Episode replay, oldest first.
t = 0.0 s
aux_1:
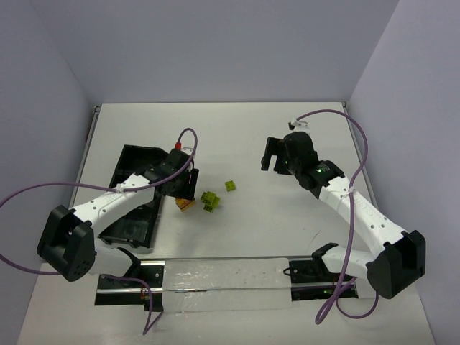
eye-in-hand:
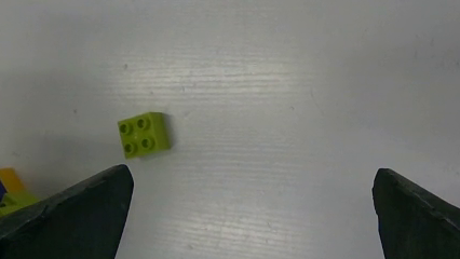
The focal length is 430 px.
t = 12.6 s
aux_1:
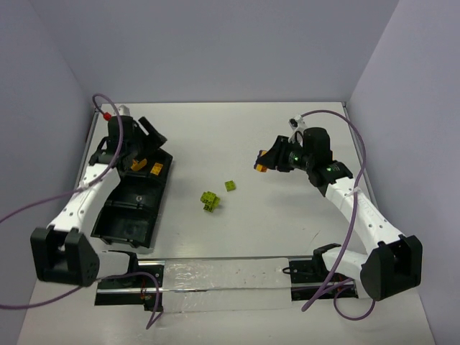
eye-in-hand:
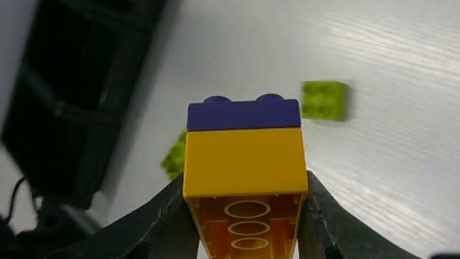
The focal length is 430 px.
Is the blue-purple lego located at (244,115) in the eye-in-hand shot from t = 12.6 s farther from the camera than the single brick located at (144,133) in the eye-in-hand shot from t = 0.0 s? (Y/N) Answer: N
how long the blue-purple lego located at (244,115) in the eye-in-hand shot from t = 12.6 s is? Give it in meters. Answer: 0.031 meters
